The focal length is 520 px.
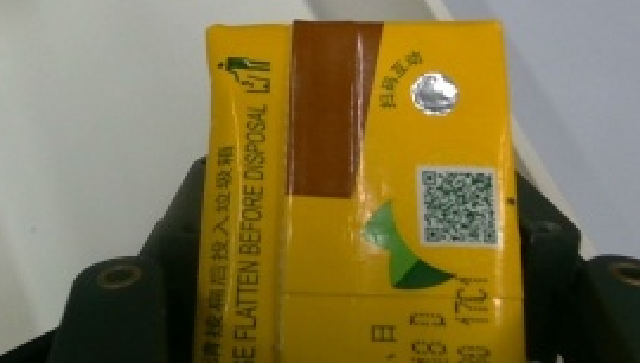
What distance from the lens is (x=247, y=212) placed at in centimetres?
7.4

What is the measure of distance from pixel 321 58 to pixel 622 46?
8.39 inches

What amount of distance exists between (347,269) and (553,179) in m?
0.180

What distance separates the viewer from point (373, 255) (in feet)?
0.233

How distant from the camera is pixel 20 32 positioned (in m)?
0.250

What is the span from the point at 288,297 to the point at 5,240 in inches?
8.15

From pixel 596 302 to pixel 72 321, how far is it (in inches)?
2.63

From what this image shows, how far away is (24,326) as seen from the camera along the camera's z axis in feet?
0.712

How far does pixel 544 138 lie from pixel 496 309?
17.7 cm

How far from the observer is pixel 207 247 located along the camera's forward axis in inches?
2.90

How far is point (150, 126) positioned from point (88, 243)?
0.058 meters

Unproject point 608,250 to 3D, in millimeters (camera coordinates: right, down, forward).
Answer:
(120, 29, 214)

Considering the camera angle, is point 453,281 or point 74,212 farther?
point 74,212

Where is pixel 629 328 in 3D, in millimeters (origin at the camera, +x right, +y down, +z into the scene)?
(37, 18, 62)

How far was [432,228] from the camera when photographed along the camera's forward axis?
0.072 meters

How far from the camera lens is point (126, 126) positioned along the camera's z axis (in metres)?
0.237

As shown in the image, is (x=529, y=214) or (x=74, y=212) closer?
(x=529, y=214)

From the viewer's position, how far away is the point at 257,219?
7.4 centimetres

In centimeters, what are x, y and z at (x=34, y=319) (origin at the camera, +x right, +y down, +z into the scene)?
(-12.3, 5.9, 22.1)

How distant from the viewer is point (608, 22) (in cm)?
23.6
